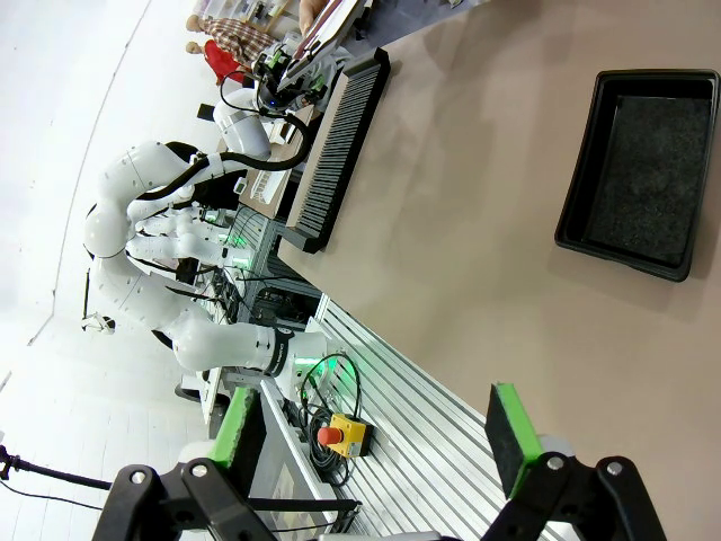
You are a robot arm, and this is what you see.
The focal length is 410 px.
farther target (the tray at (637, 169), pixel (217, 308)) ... pixel (217, 308)
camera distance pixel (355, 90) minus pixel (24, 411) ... -1.86 metres
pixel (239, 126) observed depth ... 0.83 metres
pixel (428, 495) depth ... 0.63 metres
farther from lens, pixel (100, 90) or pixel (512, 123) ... pixel (100, 90)
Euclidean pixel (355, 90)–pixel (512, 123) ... 0.54 metres
